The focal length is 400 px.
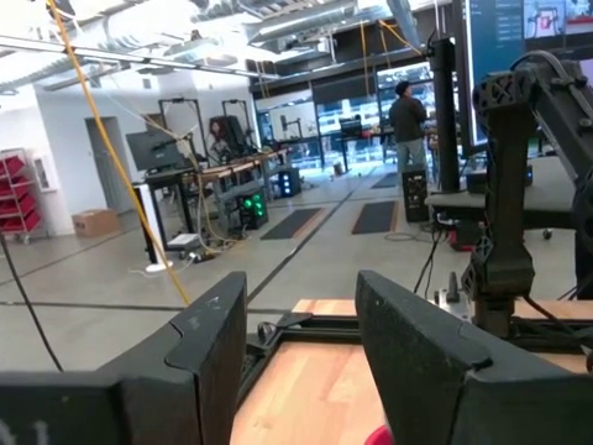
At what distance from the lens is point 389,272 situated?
3.288 metres

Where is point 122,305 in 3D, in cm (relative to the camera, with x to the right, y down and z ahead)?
(-153.6, 73.7, 340.7)

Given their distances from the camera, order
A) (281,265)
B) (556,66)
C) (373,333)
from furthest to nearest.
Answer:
(281,265) > (556,66) > (373,333)

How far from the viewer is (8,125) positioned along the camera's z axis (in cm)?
577.9

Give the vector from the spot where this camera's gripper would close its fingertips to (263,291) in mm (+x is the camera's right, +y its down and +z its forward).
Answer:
(-281, 550, 3200)

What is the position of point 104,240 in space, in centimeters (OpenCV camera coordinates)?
(-287.9, 26.8, 575.8)

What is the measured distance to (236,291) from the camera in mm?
91

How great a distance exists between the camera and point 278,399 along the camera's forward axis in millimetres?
608

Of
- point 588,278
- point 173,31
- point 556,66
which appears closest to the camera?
point 556,66

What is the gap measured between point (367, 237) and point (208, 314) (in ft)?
13.831

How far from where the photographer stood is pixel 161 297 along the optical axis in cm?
348.2

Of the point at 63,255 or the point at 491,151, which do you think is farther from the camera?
the point at 63,255

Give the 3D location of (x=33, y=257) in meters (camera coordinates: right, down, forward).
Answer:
(-3.752, 0.503, 5.394)

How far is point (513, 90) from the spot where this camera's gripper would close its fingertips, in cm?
47.9

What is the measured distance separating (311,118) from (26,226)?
15.770 feet

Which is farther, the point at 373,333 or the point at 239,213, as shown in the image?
the point at 239,213

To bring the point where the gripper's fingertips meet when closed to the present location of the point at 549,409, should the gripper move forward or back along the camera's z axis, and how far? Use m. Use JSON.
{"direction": "back", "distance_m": 0.064}

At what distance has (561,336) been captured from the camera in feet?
2.080

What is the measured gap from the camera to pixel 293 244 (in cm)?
443.2

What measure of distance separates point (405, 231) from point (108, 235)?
4.460m

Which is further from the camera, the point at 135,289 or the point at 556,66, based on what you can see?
the point at 135,289

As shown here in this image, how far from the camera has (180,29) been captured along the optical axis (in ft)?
15.552

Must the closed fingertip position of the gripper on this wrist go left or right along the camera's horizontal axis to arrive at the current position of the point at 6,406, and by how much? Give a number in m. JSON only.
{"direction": "left", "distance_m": 0.027}

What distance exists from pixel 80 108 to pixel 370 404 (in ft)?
22.768

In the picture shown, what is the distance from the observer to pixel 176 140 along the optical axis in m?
4.912

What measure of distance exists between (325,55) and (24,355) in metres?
5.534

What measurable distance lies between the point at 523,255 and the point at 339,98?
19.536 feet
